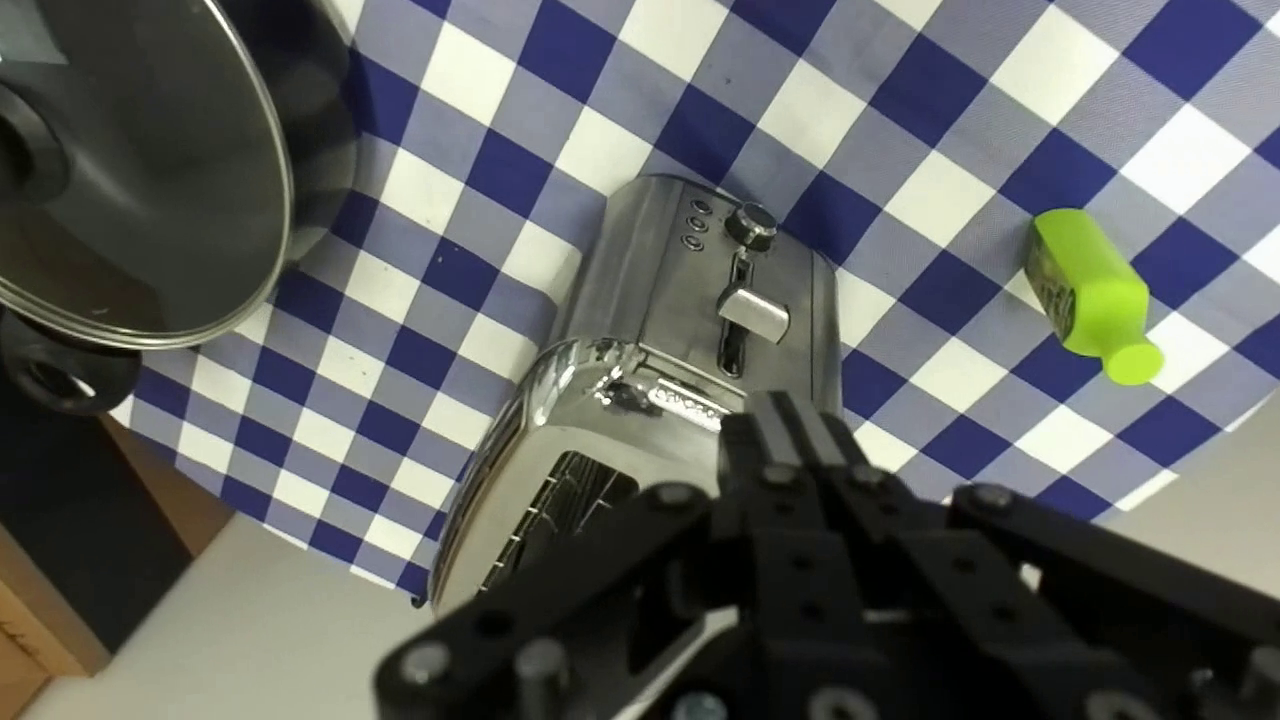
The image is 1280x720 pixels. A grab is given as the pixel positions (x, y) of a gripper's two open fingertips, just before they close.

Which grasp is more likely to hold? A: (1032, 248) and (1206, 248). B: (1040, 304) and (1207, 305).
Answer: B

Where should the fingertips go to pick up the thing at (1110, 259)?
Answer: [[1094, 383], [1151, 267]]

